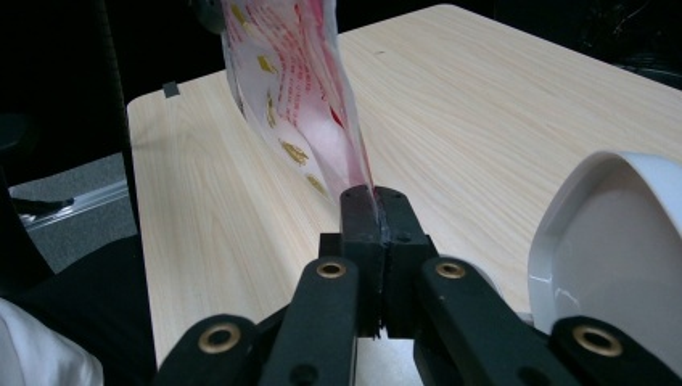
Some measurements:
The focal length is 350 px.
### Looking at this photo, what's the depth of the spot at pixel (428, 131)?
39.6cm

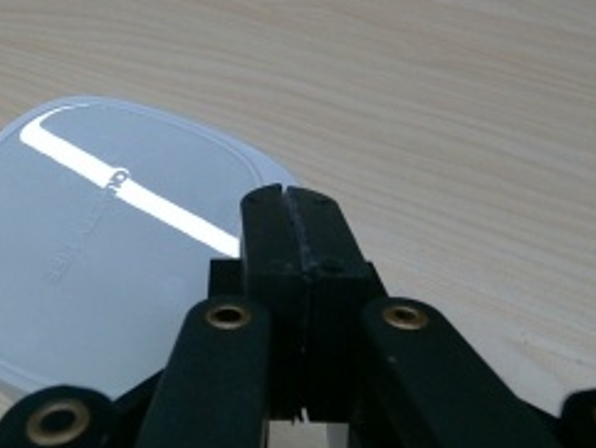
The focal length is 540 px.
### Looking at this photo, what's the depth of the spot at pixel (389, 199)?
26.9cm

